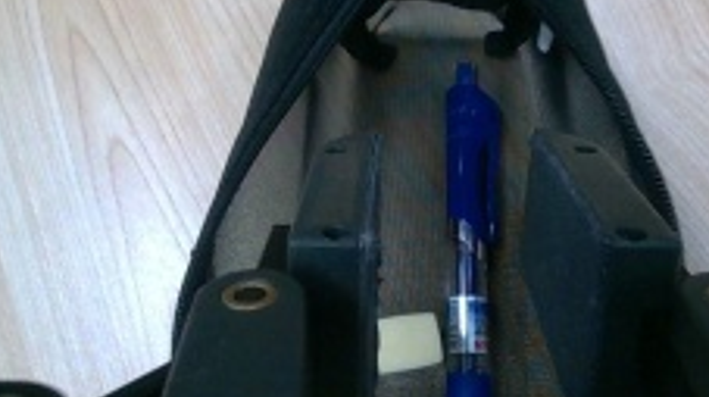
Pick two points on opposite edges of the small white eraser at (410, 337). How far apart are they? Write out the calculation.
Physical span ≈ 1.5 cm
Opposite edges: (410, 314), (410, 370)
Apparent span = 370 − 314 = 56 px
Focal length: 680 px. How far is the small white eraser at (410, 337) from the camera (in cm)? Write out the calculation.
Depth = focal length × physical span / apparent span = 680 × 1.5 / 56 = 18.2 cm
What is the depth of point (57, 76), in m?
0.24
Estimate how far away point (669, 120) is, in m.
0.21
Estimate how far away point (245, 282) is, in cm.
7.3
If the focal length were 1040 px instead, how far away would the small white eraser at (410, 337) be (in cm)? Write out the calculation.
Depth = focal length × physical span / apparent span = 1040 × 1.5 / 56 = 27.9 cm
